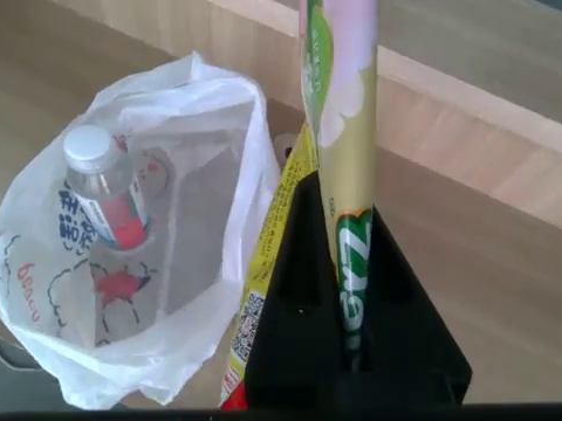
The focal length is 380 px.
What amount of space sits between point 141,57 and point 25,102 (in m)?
0.177

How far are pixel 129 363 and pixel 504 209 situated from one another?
570 mm

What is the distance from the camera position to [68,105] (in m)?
0.541

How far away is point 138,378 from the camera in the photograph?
0.281 metres

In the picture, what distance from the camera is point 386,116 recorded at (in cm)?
55.9

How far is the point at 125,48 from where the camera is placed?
0.607 metres

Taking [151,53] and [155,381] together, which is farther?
[151,53]

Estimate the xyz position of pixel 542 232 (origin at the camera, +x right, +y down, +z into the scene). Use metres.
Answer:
(0.415, 0.034, 0.581)

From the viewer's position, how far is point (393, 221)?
0.546m

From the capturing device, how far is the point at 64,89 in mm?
552

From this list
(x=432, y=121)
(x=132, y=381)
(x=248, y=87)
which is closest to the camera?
(x=132, y=381)

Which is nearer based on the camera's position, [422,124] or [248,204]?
[248,204]

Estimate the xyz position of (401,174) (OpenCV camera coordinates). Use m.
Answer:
(0.189, -0.057, 0.589)

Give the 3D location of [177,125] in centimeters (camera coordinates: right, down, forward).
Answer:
(-10.9, -9.0, 40.0)

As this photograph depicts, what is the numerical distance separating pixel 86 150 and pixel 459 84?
11.60 inches

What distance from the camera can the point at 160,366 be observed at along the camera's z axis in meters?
0.292

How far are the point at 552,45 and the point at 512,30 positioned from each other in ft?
0.144

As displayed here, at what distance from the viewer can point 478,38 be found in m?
0.329

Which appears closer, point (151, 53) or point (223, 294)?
point (223, 294)

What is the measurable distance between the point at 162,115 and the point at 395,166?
367mm

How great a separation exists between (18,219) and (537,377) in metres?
0.601

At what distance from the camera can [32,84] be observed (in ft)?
1.798

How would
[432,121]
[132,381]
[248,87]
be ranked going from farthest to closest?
[432,121], [248,87], [132,381]
